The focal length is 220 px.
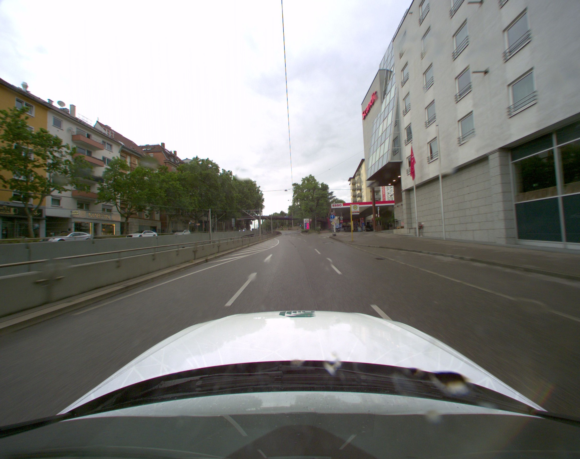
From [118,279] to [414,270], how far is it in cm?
935

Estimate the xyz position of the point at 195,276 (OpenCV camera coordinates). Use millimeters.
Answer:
(-3373, 1616, 7449)

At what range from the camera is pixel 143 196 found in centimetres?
3324

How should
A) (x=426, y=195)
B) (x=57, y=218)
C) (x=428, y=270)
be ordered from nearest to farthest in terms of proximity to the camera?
(x=428, y=270)
(x=426, y=195)
(x=57, y=218)

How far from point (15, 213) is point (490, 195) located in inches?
1806

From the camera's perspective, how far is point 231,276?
7.21 metres

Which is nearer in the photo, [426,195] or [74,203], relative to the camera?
[426,195]

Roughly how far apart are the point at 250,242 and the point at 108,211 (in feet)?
102

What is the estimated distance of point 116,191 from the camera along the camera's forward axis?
32.0 meters

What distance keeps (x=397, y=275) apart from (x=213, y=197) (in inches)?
2220

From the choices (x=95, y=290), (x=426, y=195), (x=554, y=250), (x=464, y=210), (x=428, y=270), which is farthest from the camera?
(x=426, y=195)

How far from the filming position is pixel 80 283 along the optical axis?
16.5ft

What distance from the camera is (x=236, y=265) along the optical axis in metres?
9.52

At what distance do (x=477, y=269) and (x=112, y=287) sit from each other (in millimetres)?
10822

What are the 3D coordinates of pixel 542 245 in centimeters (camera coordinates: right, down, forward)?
(1099, 78, 962)

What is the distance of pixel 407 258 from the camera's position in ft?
33.2

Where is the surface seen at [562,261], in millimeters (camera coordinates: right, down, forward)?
(8324, 1013, 6734)

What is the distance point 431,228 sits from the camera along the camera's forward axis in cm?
1799

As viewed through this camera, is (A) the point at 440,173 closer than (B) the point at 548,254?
No

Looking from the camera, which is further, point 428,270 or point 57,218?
point 57,218

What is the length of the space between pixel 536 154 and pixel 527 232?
4322 millimetres

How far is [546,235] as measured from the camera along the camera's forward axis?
387 inches

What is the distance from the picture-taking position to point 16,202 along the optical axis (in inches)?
1008
